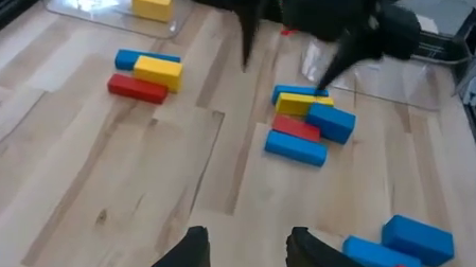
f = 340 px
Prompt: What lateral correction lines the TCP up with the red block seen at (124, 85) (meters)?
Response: 0.135 meters left

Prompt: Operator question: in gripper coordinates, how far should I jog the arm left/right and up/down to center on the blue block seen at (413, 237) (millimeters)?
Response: 188 millimeters right; 116 millimeters down

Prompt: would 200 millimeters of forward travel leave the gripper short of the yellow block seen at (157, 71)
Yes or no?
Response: Yes

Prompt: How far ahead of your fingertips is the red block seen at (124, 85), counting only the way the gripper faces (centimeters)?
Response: ~37.1 centimeters

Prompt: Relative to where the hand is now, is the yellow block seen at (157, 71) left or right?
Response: Left

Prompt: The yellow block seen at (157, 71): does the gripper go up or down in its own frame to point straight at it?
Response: Up

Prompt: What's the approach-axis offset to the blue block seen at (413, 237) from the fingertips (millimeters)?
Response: ~211 millimeters

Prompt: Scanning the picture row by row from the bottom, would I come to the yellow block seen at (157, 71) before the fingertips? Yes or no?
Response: No

